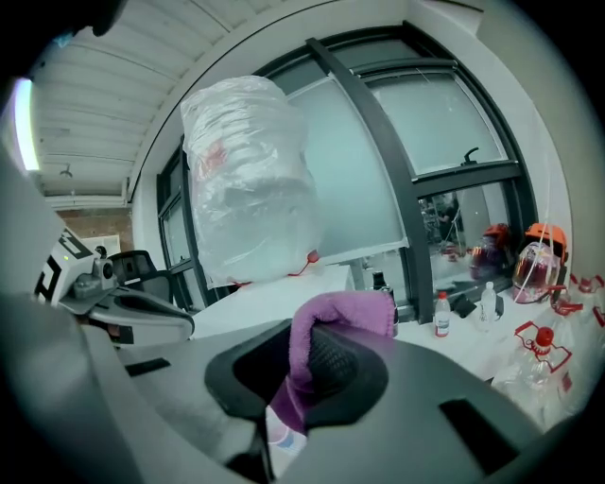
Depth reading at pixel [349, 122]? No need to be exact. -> Seen from the camera, pixel [349, 122] lies at a depth of 65 cm.
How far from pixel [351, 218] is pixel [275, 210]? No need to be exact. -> Measured point to point, pixel [275, 210] and pixel [351, 218] are 61 cm apart.
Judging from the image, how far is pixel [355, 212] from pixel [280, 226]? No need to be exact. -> The distance from pixel [355, 212] to pixel [280, 226] is 62 cm.
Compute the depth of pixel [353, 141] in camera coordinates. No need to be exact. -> The picture puts pixel [353, 141] at a depth of 66 cm.
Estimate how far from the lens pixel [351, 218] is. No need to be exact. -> The camera's distance to pixel [351, 218] comes out to 73 cm.
